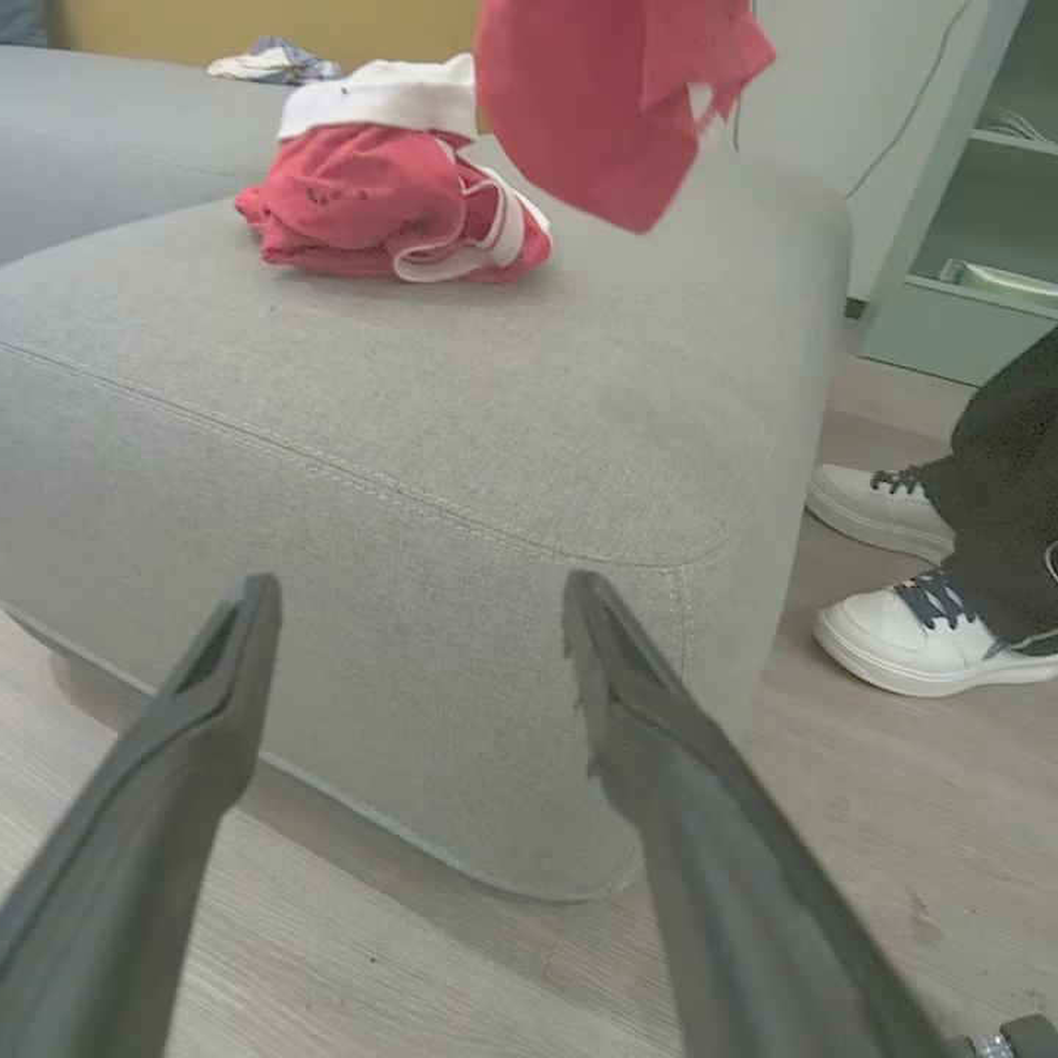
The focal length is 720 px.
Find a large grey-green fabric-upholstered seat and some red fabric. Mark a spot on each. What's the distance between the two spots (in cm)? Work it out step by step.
Large grey-green fabric-upholstered seat: pixel (215, 416), depth ≈ 36.7 cm
Red fabric: pixel (359, 200), depth ≈ 39.0 cm
Gap in the image plane ≈ 14.0 cm
Depth gap = 39.0 - 36.7 = 2.3 cm
Straight-line distance = √(gap in the image plane² + depth gap²) = √(14.0² + 2.3²) = 14.2 cm
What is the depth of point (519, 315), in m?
0.429
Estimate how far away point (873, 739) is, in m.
0.667
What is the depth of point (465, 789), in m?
0.381
